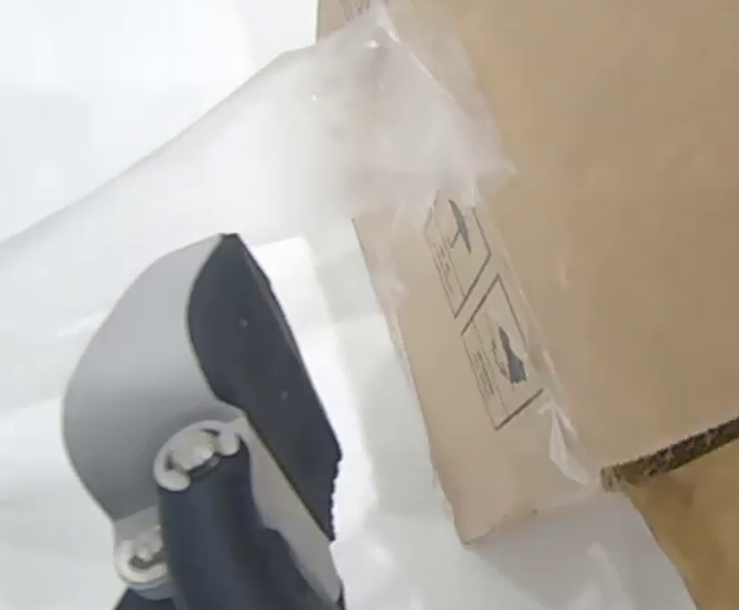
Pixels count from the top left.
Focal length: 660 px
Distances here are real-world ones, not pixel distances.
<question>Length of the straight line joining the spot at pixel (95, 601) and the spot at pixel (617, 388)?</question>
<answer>0.22 meters.</answer>
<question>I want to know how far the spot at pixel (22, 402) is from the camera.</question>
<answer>0.30 meters.</answer>
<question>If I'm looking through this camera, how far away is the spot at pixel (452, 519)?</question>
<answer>0.29 meters.</answer>
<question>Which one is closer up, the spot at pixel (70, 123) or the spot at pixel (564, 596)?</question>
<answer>The spot at pixel (564, 596).</answer>
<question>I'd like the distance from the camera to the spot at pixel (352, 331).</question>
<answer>0.33 meters.</answer>
